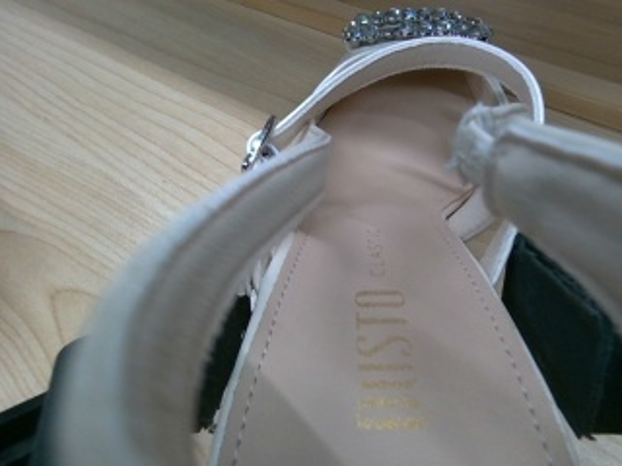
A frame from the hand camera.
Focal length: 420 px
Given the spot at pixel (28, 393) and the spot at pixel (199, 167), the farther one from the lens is the spot at pixel (199, 167).
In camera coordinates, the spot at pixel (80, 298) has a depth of 15 centimetres.
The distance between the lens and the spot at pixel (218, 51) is 25 centimetres.
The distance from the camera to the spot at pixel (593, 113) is 18 centimetres.
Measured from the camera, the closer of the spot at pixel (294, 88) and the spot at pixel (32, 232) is the spot at pixel (32, 232).
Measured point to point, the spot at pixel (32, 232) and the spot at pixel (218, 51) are 14 centimetres apart.
